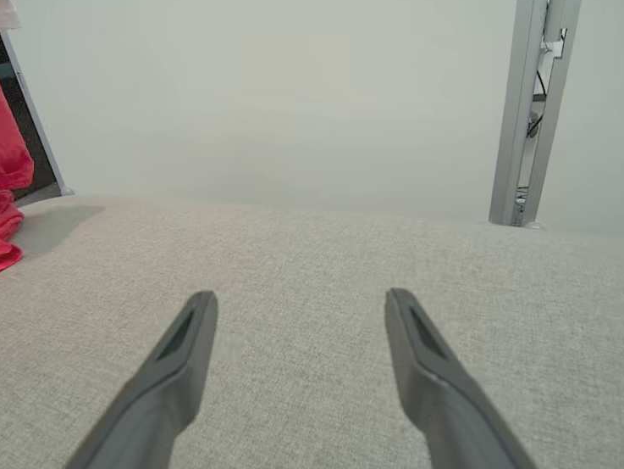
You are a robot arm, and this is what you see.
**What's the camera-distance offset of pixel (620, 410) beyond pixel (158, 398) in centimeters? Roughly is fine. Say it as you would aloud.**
Eleven centimetres

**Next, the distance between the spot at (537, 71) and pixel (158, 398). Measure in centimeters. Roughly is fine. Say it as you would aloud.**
Fifty-nine centimetres

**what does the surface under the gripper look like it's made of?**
Light beige woven fabric

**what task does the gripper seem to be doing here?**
No clear task is visible, as the gripper is just open and empty over a bare surface.

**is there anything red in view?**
Yes, there's some red cloth-like material at the left edge.

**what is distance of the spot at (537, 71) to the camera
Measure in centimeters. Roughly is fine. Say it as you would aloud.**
Fifty-two centimetres

